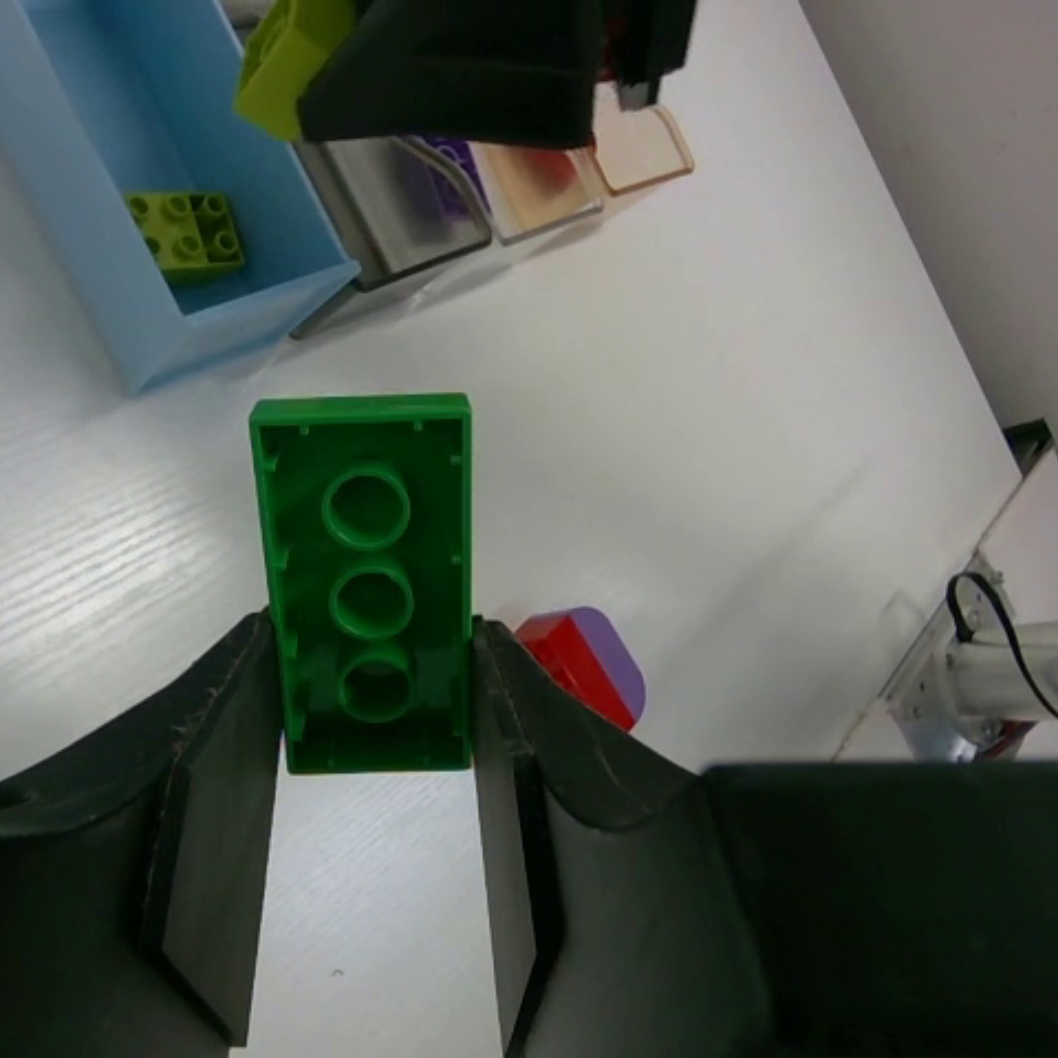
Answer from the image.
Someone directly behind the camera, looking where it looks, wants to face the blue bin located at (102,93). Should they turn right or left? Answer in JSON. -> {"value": "left"}
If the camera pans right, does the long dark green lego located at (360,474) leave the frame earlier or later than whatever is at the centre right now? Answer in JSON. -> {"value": "earlier"}
